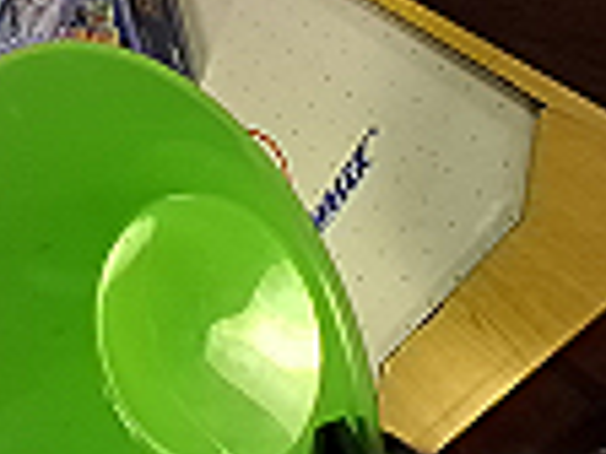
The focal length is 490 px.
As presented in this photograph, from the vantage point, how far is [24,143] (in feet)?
0.521

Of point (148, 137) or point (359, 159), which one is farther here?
point (359, 159)

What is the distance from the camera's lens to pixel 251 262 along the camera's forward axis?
17.1 centimetres

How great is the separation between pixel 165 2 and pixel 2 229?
393mm

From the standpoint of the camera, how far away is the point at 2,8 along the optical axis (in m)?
0.618

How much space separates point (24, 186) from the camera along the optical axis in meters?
0.171

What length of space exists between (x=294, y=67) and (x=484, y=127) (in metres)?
0.176

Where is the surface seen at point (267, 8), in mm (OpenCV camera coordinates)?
(-32, -200, 445)

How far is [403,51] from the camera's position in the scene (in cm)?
36.2

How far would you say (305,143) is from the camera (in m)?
0.417

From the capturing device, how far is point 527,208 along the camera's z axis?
290 millimetres

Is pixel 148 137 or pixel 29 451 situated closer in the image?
pixel 148 137

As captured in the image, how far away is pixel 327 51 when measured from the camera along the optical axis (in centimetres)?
40.5

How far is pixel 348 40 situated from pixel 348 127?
0.069m

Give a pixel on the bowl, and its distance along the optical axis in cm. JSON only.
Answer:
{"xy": [100, 299], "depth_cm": 19.8}

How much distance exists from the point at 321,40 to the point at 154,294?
29.6 cm

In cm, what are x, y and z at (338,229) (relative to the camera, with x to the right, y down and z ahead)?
(2.8, 0.2, 39.6)

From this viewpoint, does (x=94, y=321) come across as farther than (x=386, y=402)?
No
